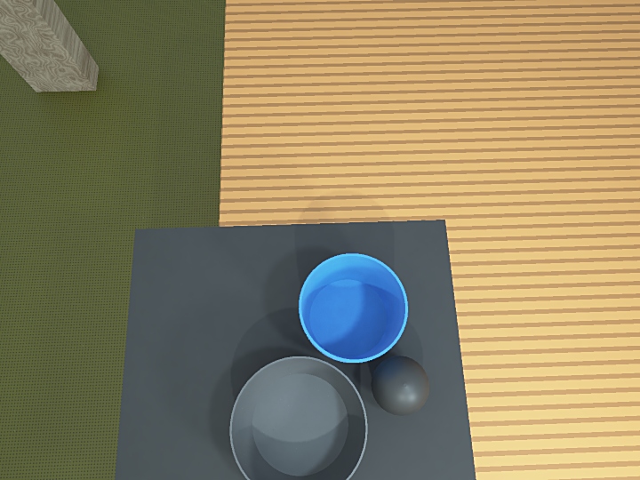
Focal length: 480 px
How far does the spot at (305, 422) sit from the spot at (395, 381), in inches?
5

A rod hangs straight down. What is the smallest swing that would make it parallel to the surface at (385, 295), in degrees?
9

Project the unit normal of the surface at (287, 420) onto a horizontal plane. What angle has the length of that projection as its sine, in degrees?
0

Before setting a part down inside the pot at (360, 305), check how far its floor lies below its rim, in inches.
4

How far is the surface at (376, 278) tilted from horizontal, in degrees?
83

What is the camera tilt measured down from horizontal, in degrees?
73

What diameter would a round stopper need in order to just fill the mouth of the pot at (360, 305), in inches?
5

